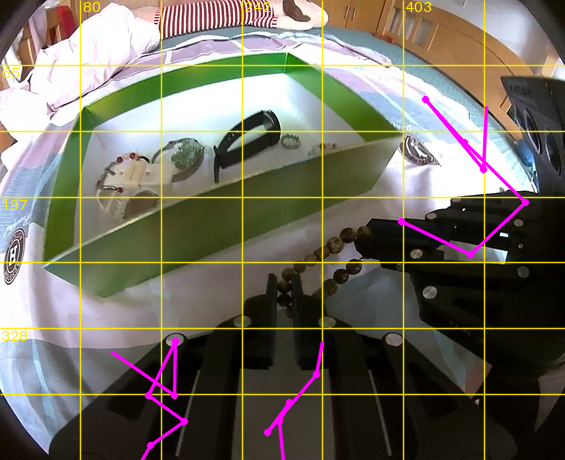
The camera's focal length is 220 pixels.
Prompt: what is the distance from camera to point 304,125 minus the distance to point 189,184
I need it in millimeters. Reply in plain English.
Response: The gap is 61 mm.

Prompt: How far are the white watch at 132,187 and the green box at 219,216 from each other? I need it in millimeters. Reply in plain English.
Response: Somewhere around 65 mm.

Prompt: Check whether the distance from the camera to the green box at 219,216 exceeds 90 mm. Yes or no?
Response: Yes

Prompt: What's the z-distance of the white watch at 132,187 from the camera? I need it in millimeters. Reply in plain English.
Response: Somewhere near 115 mm.

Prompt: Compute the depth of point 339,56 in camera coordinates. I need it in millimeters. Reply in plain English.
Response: Approximately 398 mm.

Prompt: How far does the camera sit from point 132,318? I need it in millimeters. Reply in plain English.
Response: Depth: 120 mm.

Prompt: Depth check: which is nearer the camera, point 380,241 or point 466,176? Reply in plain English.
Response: Point 380,241 is closest.

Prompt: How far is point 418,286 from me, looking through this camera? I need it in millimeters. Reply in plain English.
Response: Depth: 86 mm.

